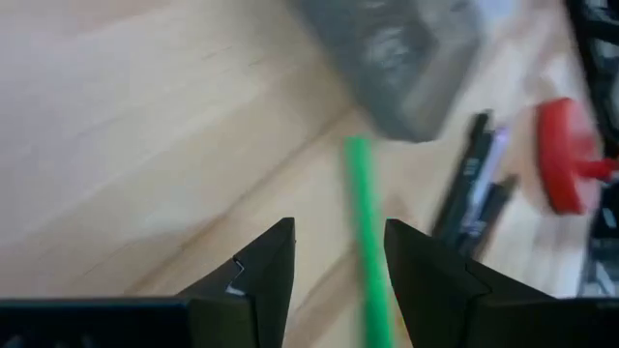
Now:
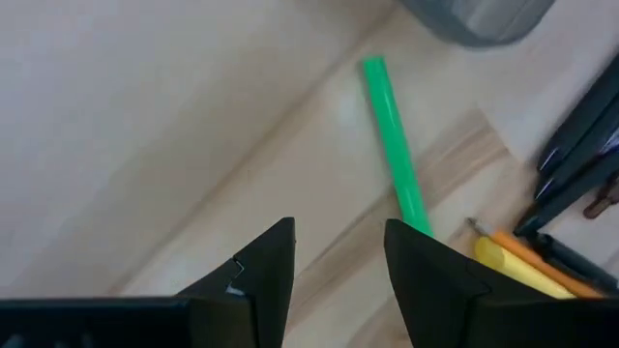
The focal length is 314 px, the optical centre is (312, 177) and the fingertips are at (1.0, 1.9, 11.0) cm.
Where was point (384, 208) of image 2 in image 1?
[350, 261]
